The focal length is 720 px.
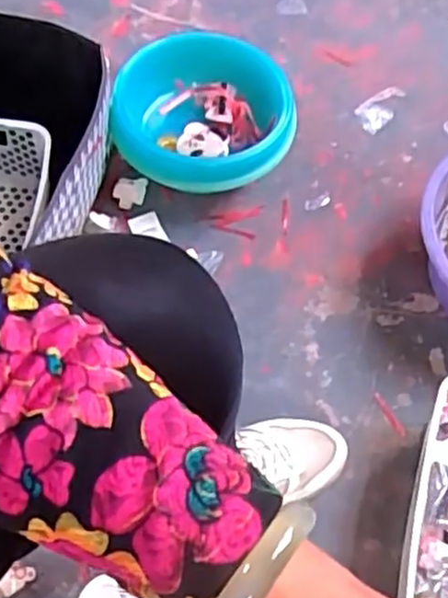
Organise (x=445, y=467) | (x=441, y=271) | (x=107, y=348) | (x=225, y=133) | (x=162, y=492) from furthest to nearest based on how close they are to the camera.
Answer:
1. (x=225, y=133)
2. (x=441, y=271)
3. (x=445, y=467)
4. (x=107, y=348)
5. (x=162, y=492)

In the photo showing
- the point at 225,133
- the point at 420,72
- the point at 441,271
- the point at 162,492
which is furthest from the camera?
the point at 420,72

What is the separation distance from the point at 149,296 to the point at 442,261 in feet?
1.827

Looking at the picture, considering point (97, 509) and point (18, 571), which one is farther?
point (18, 571)

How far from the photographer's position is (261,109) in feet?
3.172

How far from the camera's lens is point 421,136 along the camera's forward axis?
3.409ft

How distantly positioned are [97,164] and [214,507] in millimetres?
680

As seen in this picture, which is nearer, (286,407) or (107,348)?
(107,348)

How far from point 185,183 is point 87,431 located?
0.674m

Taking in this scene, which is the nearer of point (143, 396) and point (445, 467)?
point (143, 396)

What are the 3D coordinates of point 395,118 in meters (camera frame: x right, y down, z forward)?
(0.250, -0.264, 1.065)

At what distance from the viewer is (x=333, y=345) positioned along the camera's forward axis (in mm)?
877

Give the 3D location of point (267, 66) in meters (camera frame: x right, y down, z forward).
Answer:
(0.056, -0.302, 0.948)

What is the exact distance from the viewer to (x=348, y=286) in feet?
3.032

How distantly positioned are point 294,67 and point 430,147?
0.807 feet

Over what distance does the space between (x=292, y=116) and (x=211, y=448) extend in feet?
2.389

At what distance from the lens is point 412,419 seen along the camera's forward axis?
827 millimetres

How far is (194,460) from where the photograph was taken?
0.889 feet

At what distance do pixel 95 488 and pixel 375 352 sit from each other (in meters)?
0.651

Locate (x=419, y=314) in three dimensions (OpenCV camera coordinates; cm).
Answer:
(24.5, 2.0, 90.4)

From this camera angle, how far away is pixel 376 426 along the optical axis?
828 mm

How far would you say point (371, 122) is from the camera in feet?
3.466

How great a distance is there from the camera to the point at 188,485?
26.4 cm
